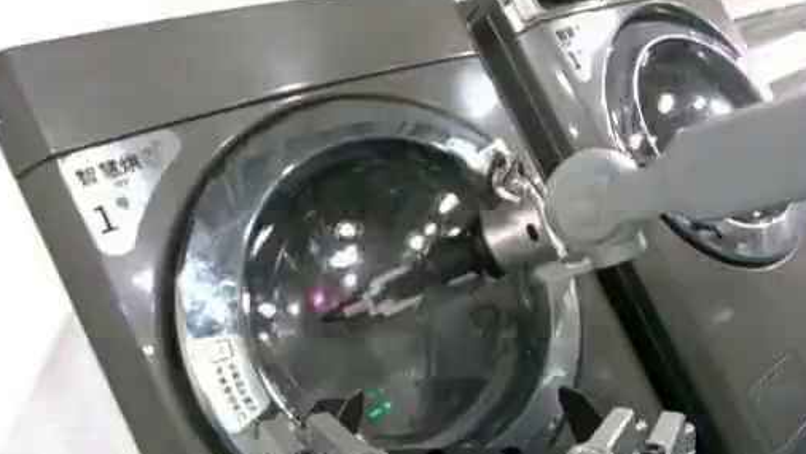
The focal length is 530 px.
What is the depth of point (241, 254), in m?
0.60
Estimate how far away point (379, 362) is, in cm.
68.2
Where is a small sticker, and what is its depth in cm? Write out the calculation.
Pixel: (113, 172)
Edges: (115, 141), (138, 228)
Apparent size = √((138 - 115)² + (228 - 141)²) = 90 px
Real size ≈ 10.3 cm
Depth = focal length · real size / apparent size = 530 · 10.3 / 90 = 60.7 cm
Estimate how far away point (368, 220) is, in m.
0.71
